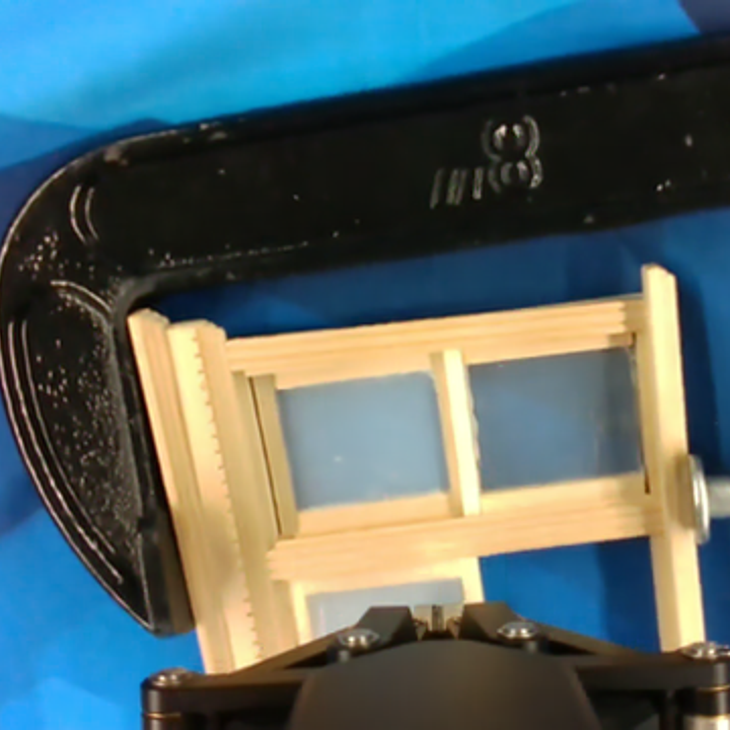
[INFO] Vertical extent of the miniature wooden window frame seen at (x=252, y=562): 25 millimetres
